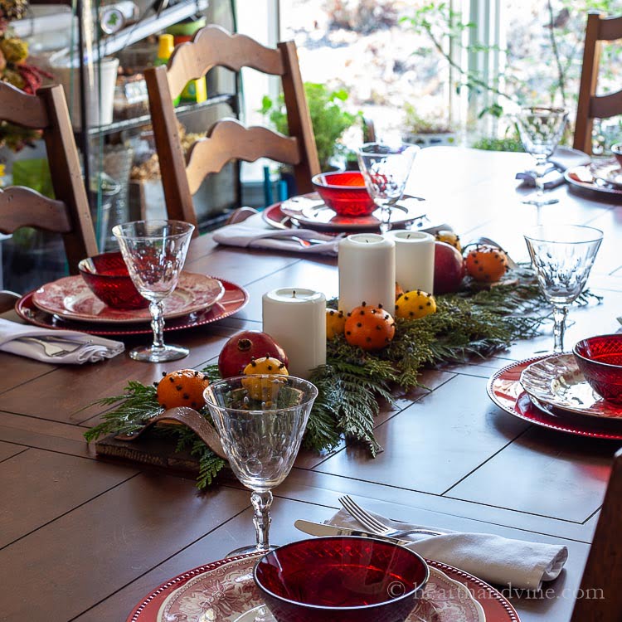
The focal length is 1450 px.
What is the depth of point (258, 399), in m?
1.425
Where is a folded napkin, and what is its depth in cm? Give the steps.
Pixel: (481, 554)
Endpoints: (327, 521), (559, 570)
Span in pixels = √((559 − 327)² + (570 − 521)²) = 237 px
Real span ≈ 22.6 cm
Depth = focal length × real span / span in pixels = 1450 × 22.6 / 237 = 138.3 cm
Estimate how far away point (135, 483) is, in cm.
156.5
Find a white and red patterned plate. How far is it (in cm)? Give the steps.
Pixel: (99, 312)
Endpoints: (34, 303), (221, 297)
Span in pixels = √((221 − 34)² + (303 − 297)²) = 187 px
Real span ≈ 26.6 cm
Depth = focal length × real span / span in pixels = 1450 × 26.6 / 187 = 206.3 cm
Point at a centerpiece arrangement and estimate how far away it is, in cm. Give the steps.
Pixel: (354, 347)
Endpoints: (89, 439), (586, 293)
Span in pixels = √((586 − 89)² + (439 − 293)²) = 518 px
Real span ≈ 65.0 cm
Depth = focal length × real span / span in pixels = 1450 × 65.0 / 518 = 181.9 cm
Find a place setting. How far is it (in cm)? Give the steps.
Pixel: (129, 292)
Endpoints: (15, 305), (240, 287)
Span in pixels = √((240 − 15)² + (305 − 287)²) = 226 px
Real span ≈ 31.5 cm
Depth = focal length × real span / span in pixels = 1450 × 31.5 / 226 = 202.1 cm
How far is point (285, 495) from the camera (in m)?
1.525
